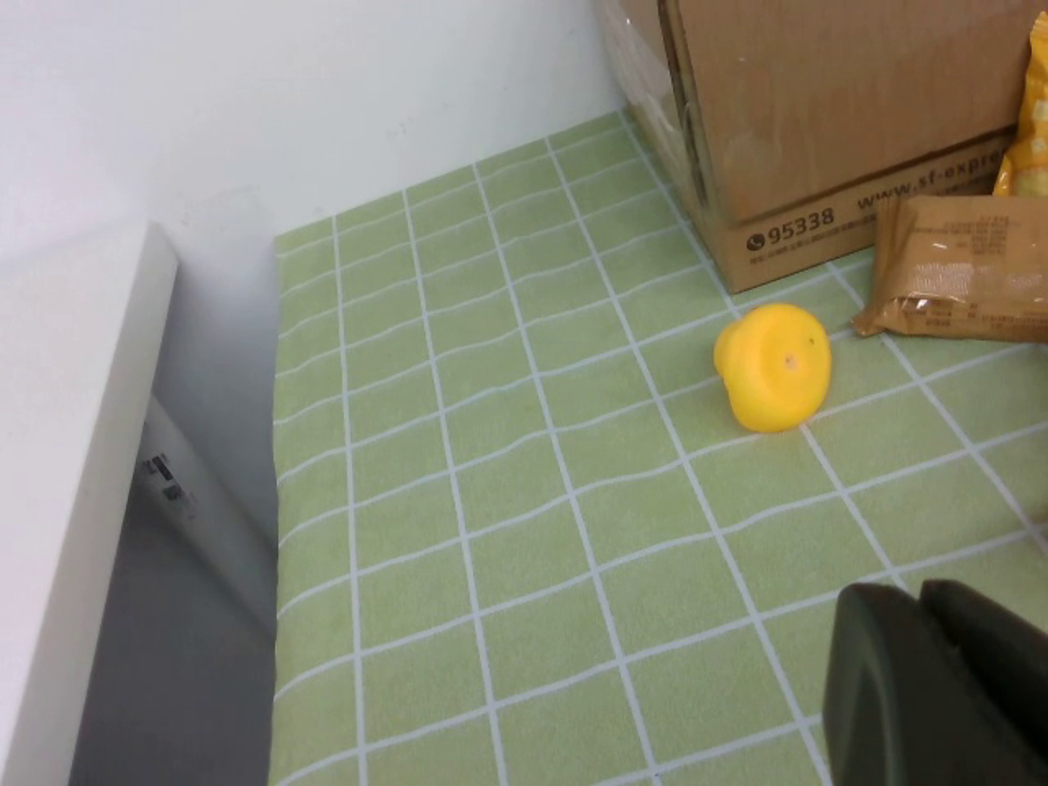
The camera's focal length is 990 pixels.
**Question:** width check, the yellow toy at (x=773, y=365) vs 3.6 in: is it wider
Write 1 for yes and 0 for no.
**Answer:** 0

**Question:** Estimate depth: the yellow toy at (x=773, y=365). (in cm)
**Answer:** About 38.3 cm from the camera.

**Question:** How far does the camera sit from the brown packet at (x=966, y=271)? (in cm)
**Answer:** About 39.1 cm.

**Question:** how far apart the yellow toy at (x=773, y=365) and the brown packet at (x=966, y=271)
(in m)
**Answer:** Somewhere around 0.087 m.

